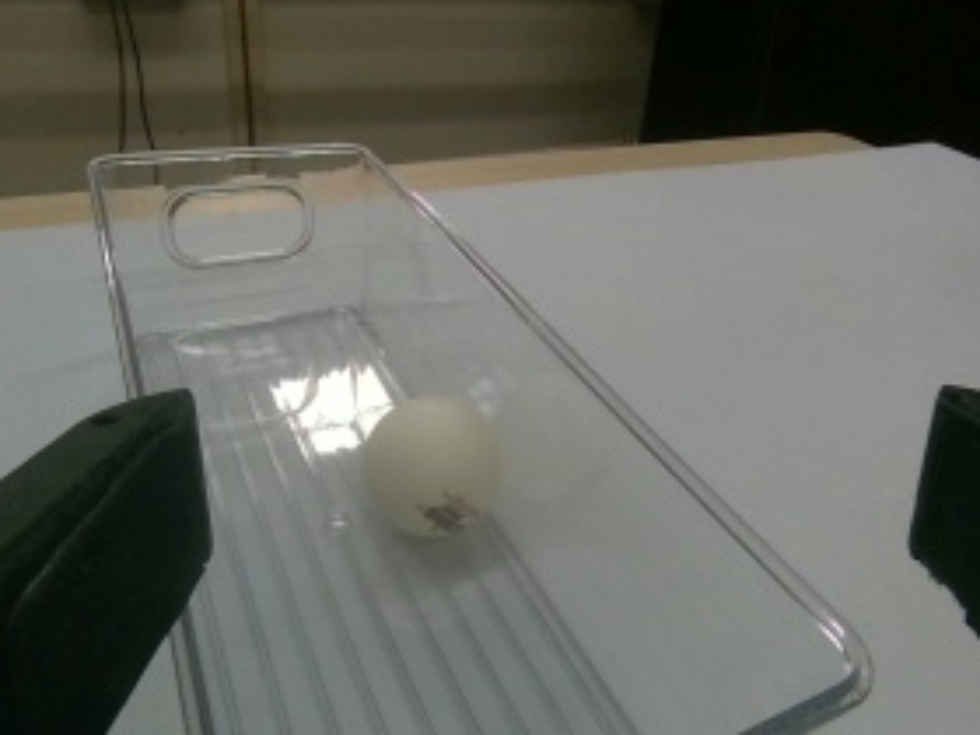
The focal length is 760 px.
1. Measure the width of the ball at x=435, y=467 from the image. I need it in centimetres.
3.9 cm
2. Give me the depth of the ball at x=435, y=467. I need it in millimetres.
Close to 210 mm.
